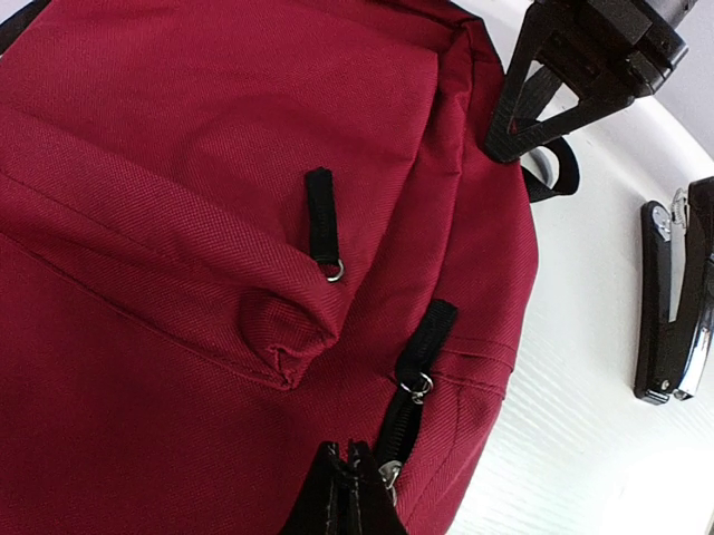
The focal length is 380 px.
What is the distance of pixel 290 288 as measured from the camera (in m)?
0.121

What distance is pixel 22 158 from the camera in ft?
0.366

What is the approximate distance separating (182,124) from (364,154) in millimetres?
85

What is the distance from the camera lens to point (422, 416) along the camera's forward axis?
12.2 cm

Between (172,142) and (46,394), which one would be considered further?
(172,142)

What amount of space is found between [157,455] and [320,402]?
0.064m

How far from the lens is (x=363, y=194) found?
15.8cm

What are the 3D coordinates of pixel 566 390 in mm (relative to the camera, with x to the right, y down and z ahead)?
(117, 70, 172)

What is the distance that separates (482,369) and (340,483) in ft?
0.256

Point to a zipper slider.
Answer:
(388, 473)

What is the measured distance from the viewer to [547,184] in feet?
0.702

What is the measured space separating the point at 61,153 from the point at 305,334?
0.387ft

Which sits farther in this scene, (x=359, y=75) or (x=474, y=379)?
(x=359, y=75)

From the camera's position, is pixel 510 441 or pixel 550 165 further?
pixel 550 165

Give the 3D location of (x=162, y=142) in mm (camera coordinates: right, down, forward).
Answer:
(-82, -52, 149)

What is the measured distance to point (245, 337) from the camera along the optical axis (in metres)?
0.127

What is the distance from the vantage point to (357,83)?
18.0 centimetres

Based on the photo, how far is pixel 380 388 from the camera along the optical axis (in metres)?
0.130
